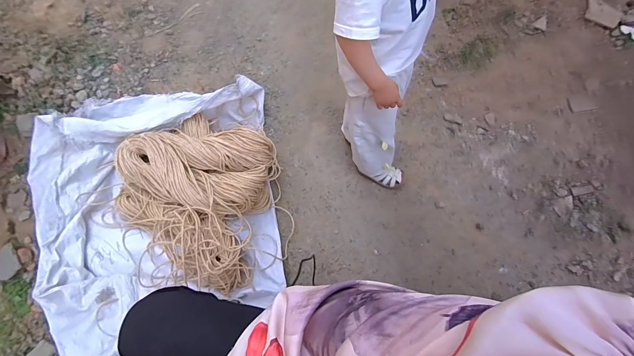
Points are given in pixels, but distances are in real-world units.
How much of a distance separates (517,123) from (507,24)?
45.7cm

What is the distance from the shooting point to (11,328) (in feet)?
2.717

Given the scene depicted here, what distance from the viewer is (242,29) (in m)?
1.401

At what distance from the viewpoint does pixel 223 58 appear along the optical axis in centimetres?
131.3

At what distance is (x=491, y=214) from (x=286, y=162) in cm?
71.1

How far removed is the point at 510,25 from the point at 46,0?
203.0 centimetres

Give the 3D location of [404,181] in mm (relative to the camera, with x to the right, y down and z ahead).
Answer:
(303, 11, 1050)

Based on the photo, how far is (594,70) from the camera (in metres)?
1.134

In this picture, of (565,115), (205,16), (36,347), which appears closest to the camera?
(36,347)

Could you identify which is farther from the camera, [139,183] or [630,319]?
[139,183]

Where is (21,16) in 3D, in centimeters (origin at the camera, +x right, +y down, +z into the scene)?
(-128.5, -70.3, 130.8)

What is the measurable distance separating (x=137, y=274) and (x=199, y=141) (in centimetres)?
42.2

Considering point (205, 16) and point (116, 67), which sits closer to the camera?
point (116, 67)

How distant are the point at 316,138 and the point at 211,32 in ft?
2.455

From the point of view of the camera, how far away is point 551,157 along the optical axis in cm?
104.2

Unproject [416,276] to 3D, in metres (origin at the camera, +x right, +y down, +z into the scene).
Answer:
(0.292, 0.290, 0.892)

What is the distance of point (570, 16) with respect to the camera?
1.223 metres

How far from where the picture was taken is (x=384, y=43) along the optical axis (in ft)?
1.891

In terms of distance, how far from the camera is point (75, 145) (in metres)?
0.982

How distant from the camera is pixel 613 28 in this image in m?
1.174

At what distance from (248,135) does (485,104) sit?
2.942ft

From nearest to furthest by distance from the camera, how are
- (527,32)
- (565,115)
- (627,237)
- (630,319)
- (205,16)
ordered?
1. (630,319)
2. (627,237)
3. (565,115)
4. (527,32)
5. (205,16)

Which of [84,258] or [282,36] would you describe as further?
[282,36]
